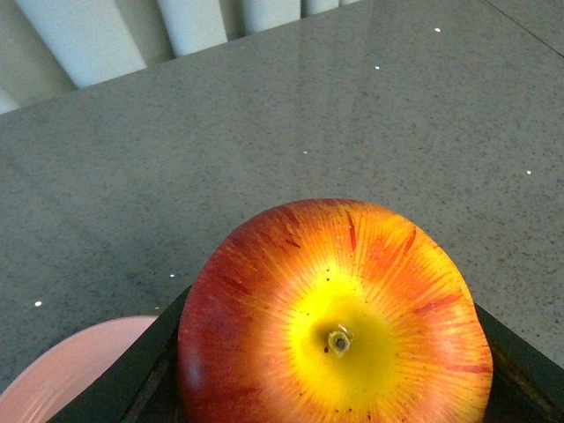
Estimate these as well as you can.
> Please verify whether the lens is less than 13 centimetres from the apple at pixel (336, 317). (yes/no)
yes
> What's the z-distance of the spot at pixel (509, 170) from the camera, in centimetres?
Its depth is about 34.8 centimetres.
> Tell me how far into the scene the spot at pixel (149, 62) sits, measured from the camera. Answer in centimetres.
About 44.1 centimetres.
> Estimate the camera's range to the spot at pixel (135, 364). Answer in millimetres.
67 millimetres or so.
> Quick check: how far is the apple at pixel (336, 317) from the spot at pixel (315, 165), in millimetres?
My estimate is 297 millimetres.
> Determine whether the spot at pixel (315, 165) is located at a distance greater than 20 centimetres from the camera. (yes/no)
yes
